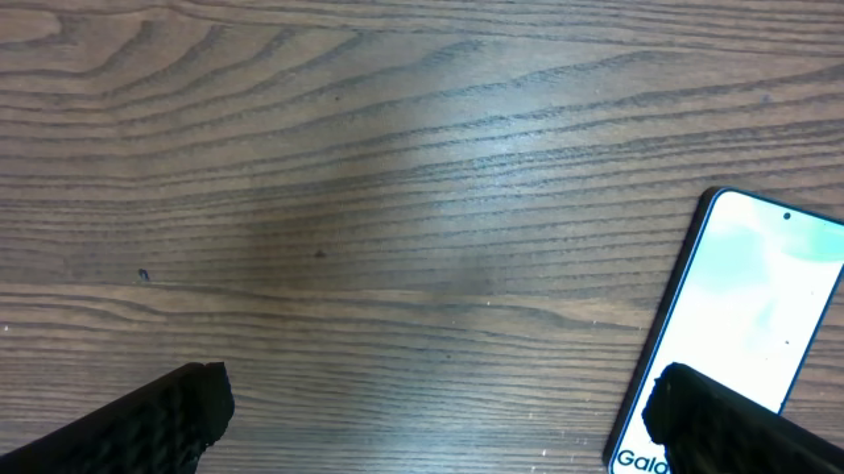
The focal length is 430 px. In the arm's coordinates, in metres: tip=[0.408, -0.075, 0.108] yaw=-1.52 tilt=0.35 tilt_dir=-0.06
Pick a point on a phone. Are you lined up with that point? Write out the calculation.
Phone: at (754, 281)
Going straight down, the gripper lands at: (411, 281)
Error right in the image ≈ 0.166 m
Error up in the image ≈ 0.003 m
Image right, in the arm's axes = (cos(yaw), sin(yaw)) = (cos(-1.52), sin(-1.52)) = (0.051, -0.999)
Image up, in the arm's axes = (-sin(yaw), cos(yaw)) = (0.999, 0.051)
Move = error right × image right + error up × image up = 0.166 × (0.051, -0.999) + 0.003 × (0.999, 0.051) = (0.011, -0.166) m
Target = tip + move = (0.408, -0.075) + (0.011, -0.166) = (0.419, -0.241) m
Distance to move = √(0.011² + (-0.166)²) = 0.166 m
Lined up (within 0.02 m)? 0.166 ≥ 0.02, so no
